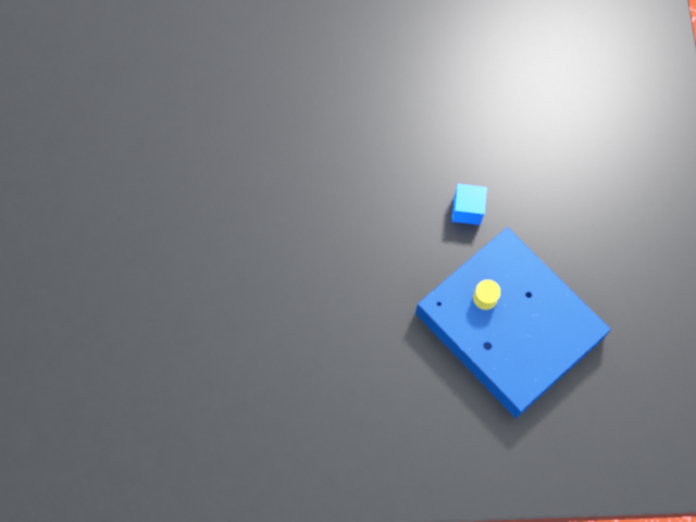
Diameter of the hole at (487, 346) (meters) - 0.008 m
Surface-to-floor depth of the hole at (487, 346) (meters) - 0.006 m
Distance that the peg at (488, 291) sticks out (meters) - 0.020 m
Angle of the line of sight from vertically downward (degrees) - 21 degrees
